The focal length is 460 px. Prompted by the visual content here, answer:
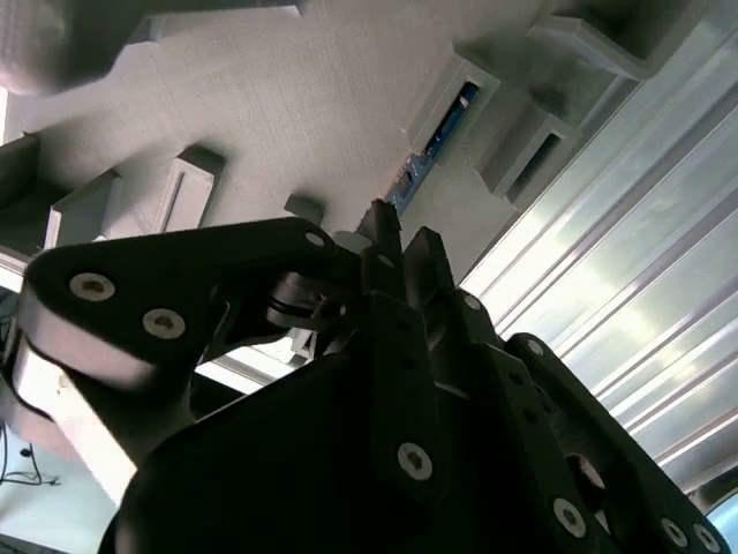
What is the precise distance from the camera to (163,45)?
0.558ft

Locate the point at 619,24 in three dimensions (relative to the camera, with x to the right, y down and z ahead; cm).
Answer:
(9.0, -8.8, 16.0)

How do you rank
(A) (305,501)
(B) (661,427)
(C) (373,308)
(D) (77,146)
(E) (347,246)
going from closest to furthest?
1. (A) (305,501)
2. (C) (373,308)
3. (E) (347,246)
4. (D) (77,146)
5. (B) (661,427)

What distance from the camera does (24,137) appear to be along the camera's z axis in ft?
0.61

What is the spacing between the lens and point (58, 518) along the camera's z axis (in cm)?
170.1

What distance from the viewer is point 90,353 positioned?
2.67 inches

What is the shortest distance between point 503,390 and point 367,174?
0.13m

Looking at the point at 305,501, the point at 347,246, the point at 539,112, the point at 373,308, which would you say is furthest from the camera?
the point at 539,112

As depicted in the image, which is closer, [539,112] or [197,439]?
[197,439]

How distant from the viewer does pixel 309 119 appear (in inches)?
7.24

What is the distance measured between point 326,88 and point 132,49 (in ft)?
0.24

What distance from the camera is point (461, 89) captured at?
15.5 cm

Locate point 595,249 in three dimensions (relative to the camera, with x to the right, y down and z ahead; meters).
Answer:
(0.108, -0.011, 0.216)

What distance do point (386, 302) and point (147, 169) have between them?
14.7 cm

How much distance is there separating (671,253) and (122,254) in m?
0.23

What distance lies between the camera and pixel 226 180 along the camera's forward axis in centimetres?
19.9

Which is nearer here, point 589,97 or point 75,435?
point 75,435

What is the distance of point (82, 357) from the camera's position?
0.07m

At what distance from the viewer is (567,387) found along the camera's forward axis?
0.11 meters

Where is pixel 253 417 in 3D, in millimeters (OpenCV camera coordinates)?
(-18, 22, 70)

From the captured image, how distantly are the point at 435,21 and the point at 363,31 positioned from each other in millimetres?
26

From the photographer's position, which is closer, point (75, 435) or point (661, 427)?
point (75, 435)

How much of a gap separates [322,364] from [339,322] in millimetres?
26
